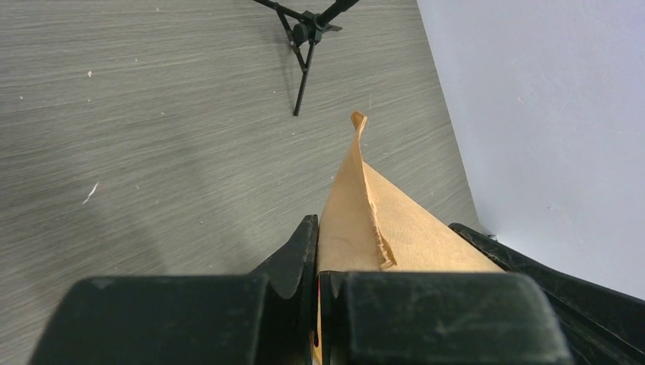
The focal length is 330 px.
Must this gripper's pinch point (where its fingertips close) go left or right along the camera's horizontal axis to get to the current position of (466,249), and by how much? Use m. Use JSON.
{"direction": "right", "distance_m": 0.054}

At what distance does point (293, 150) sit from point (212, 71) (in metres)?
0.15

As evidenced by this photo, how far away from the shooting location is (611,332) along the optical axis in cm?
9.1

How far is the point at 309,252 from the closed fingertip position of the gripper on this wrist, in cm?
4.9

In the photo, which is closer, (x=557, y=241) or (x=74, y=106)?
(x=74, y=106)

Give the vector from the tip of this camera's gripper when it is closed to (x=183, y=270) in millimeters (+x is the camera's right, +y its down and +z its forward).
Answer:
(-155, 79, 221)

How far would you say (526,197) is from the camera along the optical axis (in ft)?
2.28

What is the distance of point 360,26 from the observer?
0.59 m

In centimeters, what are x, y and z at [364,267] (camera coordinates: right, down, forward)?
(1.2, 2.4, 9.4)

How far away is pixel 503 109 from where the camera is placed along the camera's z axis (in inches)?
26.35

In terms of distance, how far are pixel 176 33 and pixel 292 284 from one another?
1.358 ft

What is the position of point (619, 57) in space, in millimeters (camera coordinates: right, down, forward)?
(474, -203, 519)

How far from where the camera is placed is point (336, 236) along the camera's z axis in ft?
0.37

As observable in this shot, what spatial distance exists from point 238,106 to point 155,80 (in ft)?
0.33

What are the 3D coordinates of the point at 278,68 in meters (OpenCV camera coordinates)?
(-0.063, -0.167, 0.474)

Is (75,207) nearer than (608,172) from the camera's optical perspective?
Yes

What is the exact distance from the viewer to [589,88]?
1.832 ft

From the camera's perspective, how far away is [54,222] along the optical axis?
307 millimetres

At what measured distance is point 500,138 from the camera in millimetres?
692

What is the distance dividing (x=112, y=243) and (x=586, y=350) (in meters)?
0.38

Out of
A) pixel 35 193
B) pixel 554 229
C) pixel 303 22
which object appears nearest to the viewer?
pixel 35 193

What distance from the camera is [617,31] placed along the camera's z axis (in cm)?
51.2

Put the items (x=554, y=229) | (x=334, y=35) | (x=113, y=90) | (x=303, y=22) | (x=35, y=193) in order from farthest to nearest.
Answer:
(x=554, y=229) > (x=334, y=35) > (x=303, y=22) > (x=113, y=90) > (x=35, y=193)

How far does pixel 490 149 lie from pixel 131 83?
2.234 feet

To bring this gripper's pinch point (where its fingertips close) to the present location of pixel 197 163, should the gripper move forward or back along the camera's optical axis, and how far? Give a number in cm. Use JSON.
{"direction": "forward", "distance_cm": 24.2}

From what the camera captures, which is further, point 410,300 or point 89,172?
point 89,172

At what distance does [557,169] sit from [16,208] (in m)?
0.81
